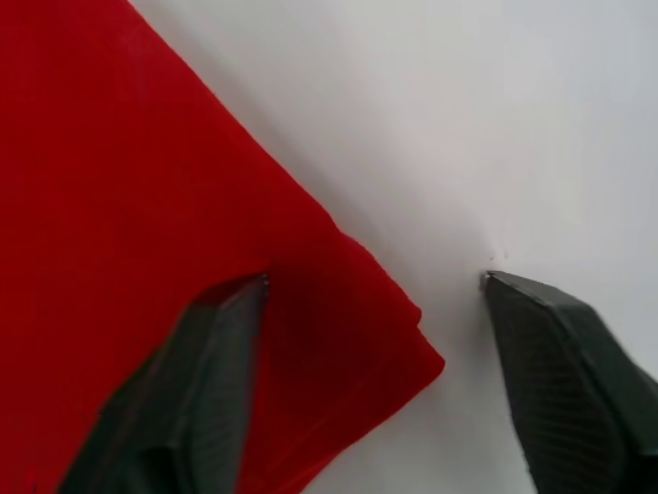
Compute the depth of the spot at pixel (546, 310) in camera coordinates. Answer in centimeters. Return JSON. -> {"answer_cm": 7.3}
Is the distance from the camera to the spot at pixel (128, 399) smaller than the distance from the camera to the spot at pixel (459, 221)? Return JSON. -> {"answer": true}
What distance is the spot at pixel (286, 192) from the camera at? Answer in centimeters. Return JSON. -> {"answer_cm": 10.0}
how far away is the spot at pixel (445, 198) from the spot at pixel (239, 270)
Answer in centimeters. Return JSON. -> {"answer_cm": 4.5}
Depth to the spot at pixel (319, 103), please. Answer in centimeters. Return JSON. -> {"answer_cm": 9.8}
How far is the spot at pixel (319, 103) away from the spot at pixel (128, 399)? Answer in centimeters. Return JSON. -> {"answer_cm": 6.5}
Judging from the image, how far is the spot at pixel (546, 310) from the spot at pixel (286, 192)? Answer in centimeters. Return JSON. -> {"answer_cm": 5.5}
